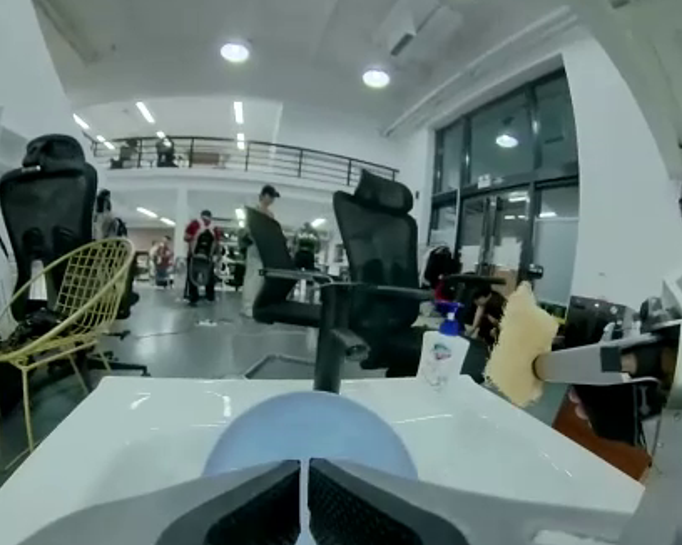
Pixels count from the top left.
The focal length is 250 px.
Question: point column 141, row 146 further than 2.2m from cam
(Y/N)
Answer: Y

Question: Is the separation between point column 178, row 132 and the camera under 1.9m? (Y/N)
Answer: N

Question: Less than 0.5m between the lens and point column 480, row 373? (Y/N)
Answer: N

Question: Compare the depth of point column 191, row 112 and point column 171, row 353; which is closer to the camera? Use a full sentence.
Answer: Comparing how far point column 191, row 112 and point column 171, row 353 are from the camera, the nearer is point column 171, row 353.

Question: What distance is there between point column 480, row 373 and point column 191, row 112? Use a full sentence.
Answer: The estimated distance from point column 191, row 112 to point column 480, row 373 is 6.36m.

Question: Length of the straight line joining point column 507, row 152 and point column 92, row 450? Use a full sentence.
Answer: The estimated distance from point column 92, row 450 to point column 507, row 152 is 5.24m.

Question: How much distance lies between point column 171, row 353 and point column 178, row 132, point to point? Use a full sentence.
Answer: The direct distance between point column 171, row 353 and point column 178, row 132 works out to 5.21m.

